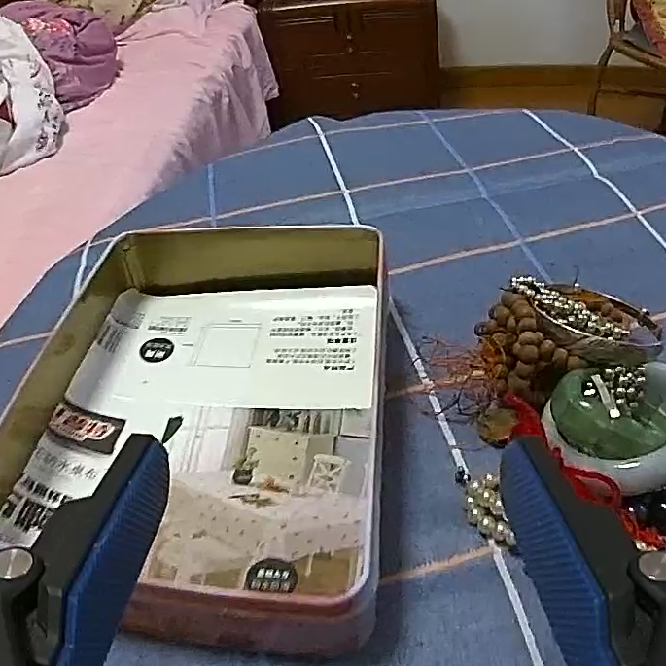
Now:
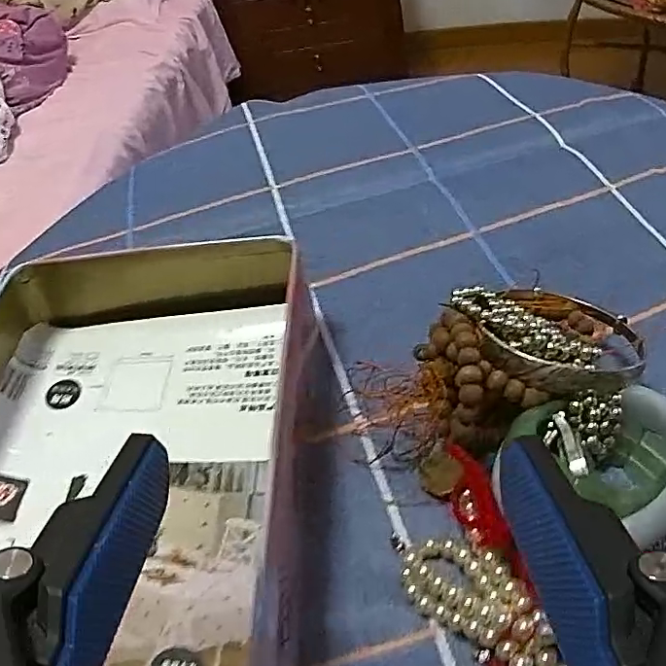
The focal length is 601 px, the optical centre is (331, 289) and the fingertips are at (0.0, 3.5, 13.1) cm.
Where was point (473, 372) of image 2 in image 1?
[531, 336]
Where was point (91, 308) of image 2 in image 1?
[183, 279]
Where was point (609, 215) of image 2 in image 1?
[634, 236]
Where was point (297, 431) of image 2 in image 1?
[382, 381]
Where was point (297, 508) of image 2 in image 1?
[377, 446]
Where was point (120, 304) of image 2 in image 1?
[209, 277]
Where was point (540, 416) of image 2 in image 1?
[580, 377]
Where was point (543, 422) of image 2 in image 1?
[584, 382]
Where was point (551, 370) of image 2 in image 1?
[591, 341]
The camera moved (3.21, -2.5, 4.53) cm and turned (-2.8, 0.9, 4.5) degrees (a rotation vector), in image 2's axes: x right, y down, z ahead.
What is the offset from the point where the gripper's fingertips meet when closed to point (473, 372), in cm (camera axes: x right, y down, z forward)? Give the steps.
In image 1: (531, 336)
Lens distortion: small
Without the rotation = (531, 336) rotated by (2.8, -0.9, -4.5) degrees = (522, 291)
Shift in y = 291 − 372 = -81 px
Pixels from centre = 291 − 289 = 2 px
Depth = (focal length × move down − pixels from centre × move ahead) ÷ shift = (601 × (-2.5) − 2 × 4.53) ÷ (-81) = (-1502.5 − 9.06) ÷ (-81) = -1511.56 ÷ (-81) = 18.7 cm
Right of the camera = (x − centre x) × depth ÷ focal length = (473 − 331) × 18.7 ÷ 601 = 4.4 cm
Down from the camera = (y − centre y) × depth ÷ focal length = (372 − 289) × 18.7 ÷ 601 = 2.6 cm
From the fingertips = (right, down, depth) − fingertips = (4.4, 2.6, 18.7) − (0.0, 3.5, 13.1) = (4.4, -0.9, 5.6) cm
Between the fingers? no
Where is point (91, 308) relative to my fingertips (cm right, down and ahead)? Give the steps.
In image 1: (183, 279)
Lens distortion: too large to triangulate
Depth by eye ≈ 28.9 cm
Right of the camera ≈ -12.2 cm
Down from the camera ≈ 1.0 cm
From the fingertips = (right, down, depth) − fingertips = (-12.2, 1.0, 28.9) − (0.0, 3.5, 13.1) = (-12.2, -2.5, 15.8) cm
Between the fingers? no
